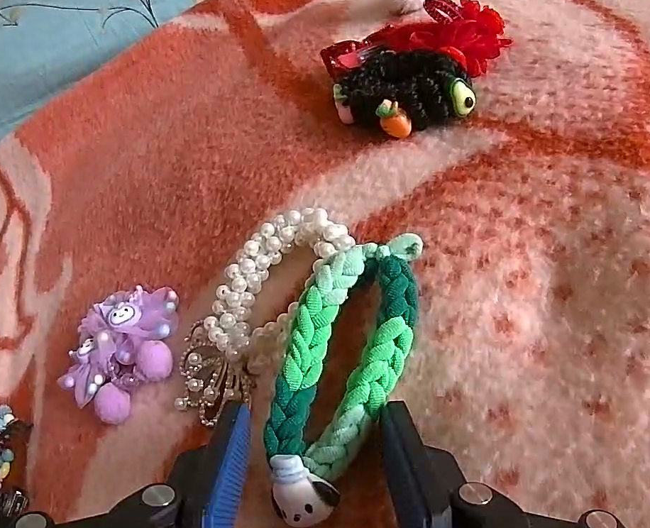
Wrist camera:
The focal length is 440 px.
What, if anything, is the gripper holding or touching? The braided band with a small dog-face charm is between the gripper's jaws, though it is not clear whether they are touching it.
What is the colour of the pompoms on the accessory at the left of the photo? Light purple
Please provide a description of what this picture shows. The picture shows several decorative hair accessories or bands, including a braided one, a pearl-beaded one and some with pompoms or charms, lying on a soft patterned blanket in front of a two-jawed gripper.
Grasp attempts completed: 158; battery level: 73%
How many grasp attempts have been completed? A total of 158 grasp attempts have been completed.
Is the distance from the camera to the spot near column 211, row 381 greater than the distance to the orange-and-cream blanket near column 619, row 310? yes
